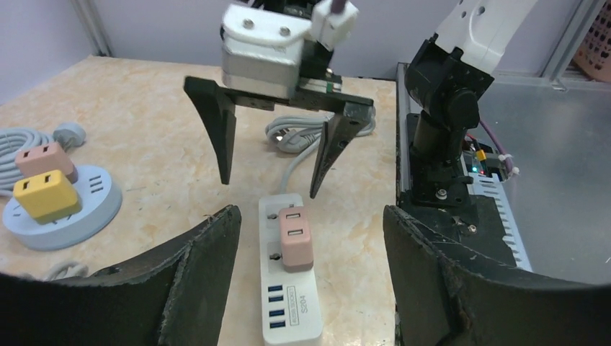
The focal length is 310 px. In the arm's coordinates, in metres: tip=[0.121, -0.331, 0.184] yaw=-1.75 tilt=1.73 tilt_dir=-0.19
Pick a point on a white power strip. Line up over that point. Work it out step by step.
White power strip: at (289, 292)
Where the gripper would land: (318, 336)
Error right in the image ≈ -0.024 m
Error up in the image ≈ 0.036 m
Image right, in the arm's axes = (cos(yaw), sin(yaw)) = (cos(-1.75), sin(-1.75)) = (-0.178, -0.984)
Image up, in the arm's axes = (-sin(yaw), cos(yaw)) = (0.984, -0.178)
Move = error right * image right + error up * image up = -0.024 * (-0.178, -0.984) + 0.036 * (0.984, -0.178) = (0.040, 0.017) m
Goal = tip + move = (0.121, -0.331) + (0.040, 0.017) = (0.161, -0.314) m
Distance to move = sqrt(0.040^2 + 0.017^2) = 0.043 m
Lined up before moving (within 0.02 m)? 0.043 >= 0.02, so no
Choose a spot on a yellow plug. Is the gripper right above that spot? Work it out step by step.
Yellow plug: at (45, 194)
Where the gripper would land: (318, 336)
Error right in the image ≈ -0.266 m
Error up in the image ≈ 0.117 m
Image right, in the arm's axes = (cos(yaw), sin(yaw)) = (cos(-1.75), sin(-1.75)) = (-0.178, -0.984)
Image up, in the arm's axes = (-sin(yaw), cos(yaw)) = (0.984, -0.178)
Move = error right * image right + error up * image up = -0.266 * (-0.178, -0.984) + 0.117 * (0.984, -0.178) = (0.162, 0.241) m
Goal = tip + move = (0.121, -0.331) + (0.162, 0.241) = (0.283, -0.090) m
Distance to move = sqrt(0.162^2 + 0.241^2) = 0.290 m
Lined up (within 0.02 m)? 0.290 >= 0.02, so no
